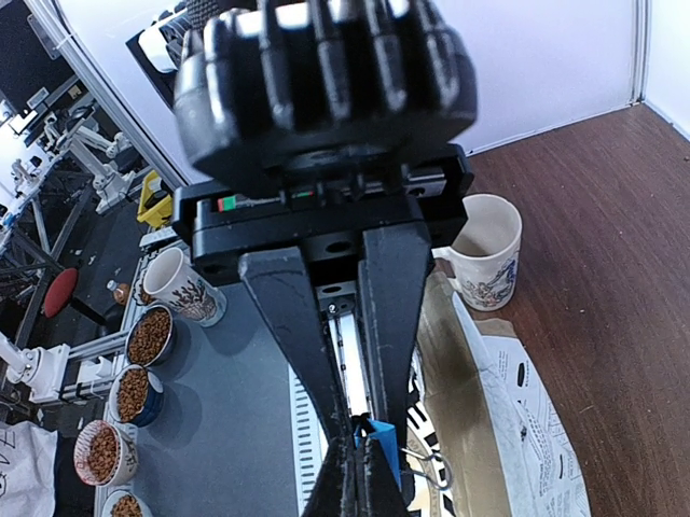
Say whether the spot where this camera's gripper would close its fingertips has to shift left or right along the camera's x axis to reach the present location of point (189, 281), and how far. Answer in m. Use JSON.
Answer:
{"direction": "left", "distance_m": 0.263}

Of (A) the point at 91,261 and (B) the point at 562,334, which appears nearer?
(B) the point at 562,334

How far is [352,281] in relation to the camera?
5.78 inches

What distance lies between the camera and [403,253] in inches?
4.19

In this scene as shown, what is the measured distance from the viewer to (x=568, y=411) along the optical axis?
0.347 metres

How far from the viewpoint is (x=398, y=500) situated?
0.061 meters

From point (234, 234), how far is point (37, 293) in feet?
12.022

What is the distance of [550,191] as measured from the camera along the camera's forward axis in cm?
53.9

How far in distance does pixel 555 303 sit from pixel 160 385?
632mm

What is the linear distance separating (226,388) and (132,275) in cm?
223.5

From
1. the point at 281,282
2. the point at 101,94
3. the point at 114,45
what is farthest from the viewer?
the point at 101,94

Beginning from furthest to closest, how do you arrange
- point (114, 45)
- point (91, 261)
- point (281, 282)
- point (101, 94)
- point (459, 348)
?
1. point (91, 261)
2. point (101, 94)
3. point (114, 45)
4. point (459, 348)
5. point (281, 282)

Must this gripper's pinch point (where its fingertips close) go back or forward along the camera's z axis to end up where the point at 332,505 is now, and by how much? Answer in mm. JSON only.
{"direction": "back", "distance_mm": 32}

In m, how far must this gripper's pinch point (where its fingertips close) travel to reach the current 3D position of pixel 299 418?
0.416

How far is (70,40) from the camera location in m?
0.403

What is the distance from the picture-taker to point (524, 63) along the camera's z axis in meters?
0.568

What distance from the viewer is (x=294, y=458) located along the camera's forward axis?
1.415 ft

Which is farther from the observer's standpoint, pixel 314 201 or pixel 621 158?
pixel 621 158

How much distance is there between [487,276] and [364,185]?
312mm

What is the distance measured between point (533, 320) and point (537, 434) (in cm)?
28.2

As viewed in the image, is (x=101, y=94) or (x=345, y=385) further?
(x=101, y=94)

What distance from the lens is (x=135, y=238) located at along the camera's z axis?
8.494ft

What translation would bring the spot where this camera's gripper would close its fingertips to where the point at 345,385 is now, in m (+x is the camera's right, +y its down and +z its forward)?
(-0.003, -0.013, 0.021)

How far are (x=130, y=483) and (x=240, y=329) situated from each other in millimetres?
360

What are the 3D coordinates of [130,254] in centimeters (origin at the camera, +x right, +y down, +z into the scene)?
(-168.7, -1.0, 247.0)

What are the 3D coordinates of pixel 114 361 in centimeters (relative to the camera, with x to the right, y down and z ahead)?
(-51.9, 23.2, 66.8)

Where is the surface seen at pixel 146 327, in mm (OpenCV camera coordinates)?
(-397, 140, 626)
